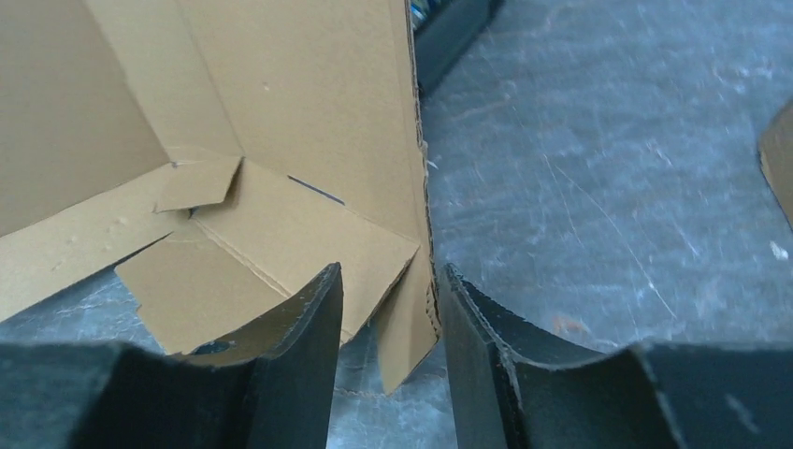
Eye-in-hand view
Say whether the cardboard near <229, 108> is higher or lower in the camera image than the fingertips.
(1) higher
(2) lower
(1)
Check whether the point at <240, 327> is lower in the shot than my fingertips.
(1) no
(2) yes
(2)
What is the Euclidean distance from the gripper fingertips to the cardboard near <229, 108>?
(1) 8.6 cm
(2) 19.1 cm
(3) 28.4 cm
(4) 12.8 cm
(2)
